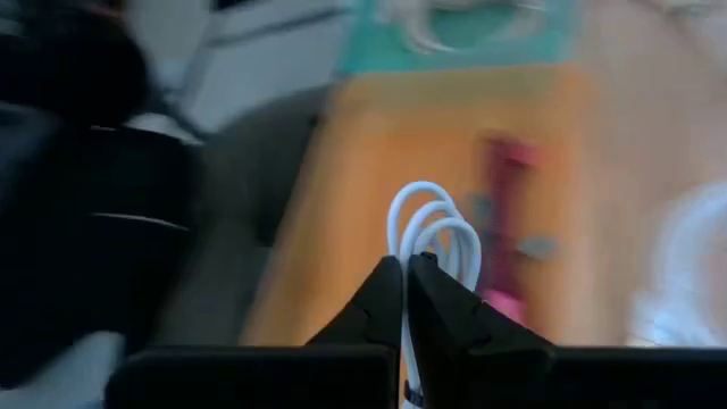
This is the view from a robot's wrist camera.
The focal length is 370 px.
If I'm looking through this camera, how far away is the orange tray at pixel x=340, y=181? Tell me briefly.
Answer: In this image, the depth of the orange tray at pixel x=340, y=181 is roughly 35.6 cm.
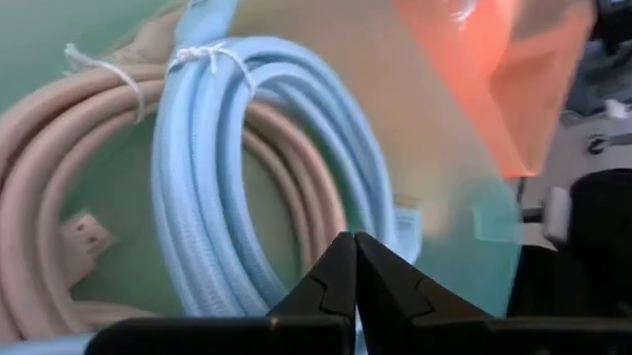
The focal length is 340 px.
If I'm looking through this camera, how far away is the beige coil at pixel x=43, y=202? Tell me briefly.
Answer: In this image, the depth of the beige coil at pixel x=43, y=202 is roughly 9.9 cm.
